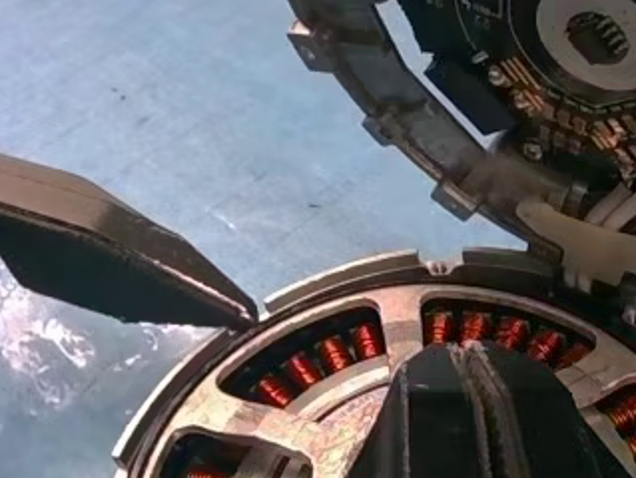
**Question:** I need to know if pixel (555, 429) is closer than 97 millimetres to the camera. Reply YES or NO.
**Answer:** YES

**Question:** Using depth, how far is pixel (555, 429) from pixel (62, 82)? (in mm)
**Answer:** 259 millimetres

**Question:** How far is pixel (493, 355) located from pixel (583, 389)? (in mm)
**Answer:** 28 millimetres

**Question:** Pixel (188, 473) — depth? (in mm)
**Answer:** 120 millimetres

